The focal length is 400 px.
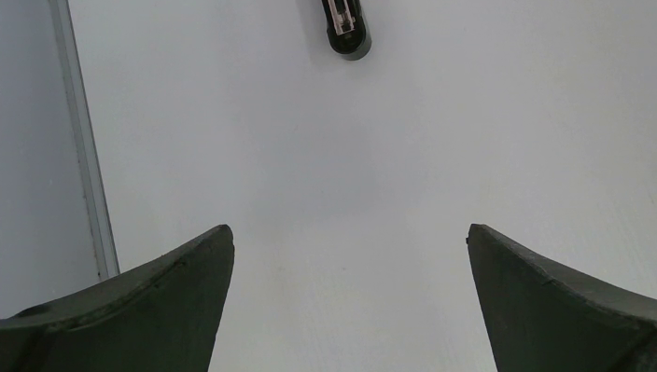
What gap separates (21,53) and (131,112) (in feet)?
0.468

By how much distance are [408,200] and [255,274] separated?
13.0 centimetres

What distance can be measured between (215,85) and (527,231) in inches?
10.49

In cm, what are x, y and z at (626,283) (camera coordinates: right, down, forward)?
(18.5, 6.1, 23.4)

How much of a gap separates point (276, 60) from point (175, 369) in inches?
10.54

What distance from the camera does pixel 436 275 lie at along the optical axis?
0.271m

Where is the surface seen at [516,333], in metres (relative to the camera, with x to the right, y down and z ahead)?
(0.050, 0.039, 0.103)

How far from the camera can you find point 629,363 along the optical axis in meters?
0.059

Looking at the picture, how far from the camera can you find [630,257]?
23.5cm

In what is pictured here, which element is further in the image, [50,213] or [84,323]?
[50,213]

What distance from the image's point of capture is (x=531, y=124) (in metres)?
0.262

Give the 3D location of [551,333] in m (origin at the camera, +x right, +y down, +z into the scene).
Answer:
(0.049, 0.032, 0.085)

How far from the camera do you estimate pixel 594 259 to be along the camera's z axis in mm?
242

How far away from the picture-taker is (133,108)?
1.199 ft

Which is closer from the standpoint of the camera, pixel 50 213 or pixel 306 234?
pixel 306 234

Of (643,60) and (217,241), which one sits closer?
(217,241)

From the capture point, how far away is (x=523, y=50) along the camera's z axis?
269 millimetres

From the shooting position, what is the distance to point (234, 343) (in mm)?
312

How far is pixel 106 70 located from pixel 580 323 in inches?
16.39

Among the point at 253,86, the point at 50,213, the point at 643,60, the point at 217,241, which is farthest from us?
the point at 50,213

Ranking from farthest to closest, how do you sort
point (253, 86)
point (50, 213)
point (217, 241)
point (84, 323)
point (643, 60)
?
1. point (50, 213)
2. point (253, 86)
3. point (643, 60)
4. point (217, 241)
5. point (84, 323)

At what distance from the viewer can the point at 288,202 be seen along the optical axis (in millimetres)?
310

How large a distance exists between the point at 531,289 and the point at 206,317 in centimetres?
9.2
